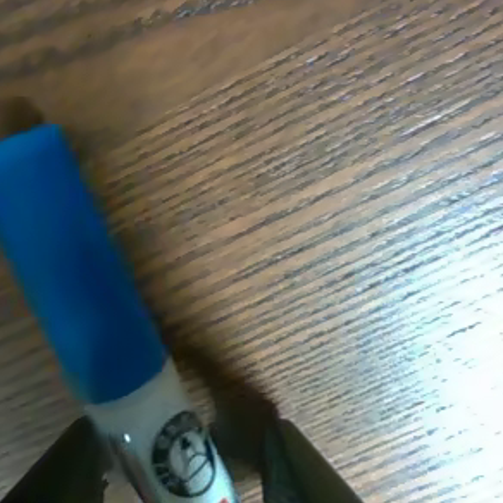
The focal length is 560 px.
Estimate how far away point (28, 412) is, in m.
0.096
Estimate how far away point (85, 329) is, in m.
0.078
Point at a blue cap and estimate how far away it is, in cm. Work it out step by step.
Position in the image: (23, 174)
Endpoints: (5, 139), (131, 391)
Size in the image = √((131 - 5)² + (391 - 139)²) = 282 px
Physical size ≈ 3.9 cm
Distance = focal length · physical size / size in the image = 560 · 3.9 / 282 = 7.7 cm
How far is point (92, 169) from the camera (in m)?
0.086
